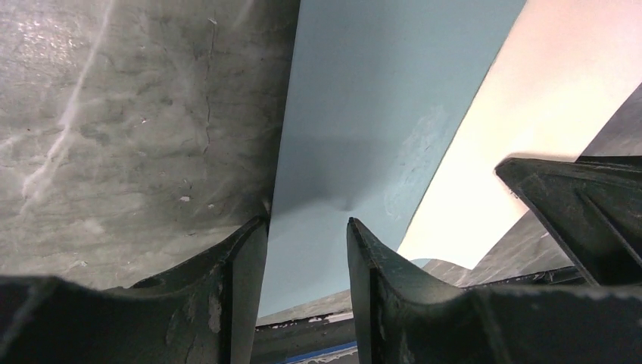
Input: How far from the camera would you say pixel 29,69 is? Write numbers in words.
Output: eight centimetres
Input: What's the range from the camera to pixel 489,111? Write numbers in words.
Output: sixteen centimetres
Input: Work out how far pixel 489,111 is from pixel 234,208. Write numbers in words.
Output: thirteen centimetres
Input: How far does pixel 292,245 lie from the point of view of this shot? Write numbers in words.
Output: seventeen centimetres
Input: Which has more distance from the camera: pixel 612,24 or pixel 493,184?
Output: pixel 493,184
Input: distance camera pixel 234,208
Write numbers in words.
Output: fourteen centimetres
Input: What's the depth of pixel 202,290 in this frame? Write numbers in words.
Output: seven centimetres
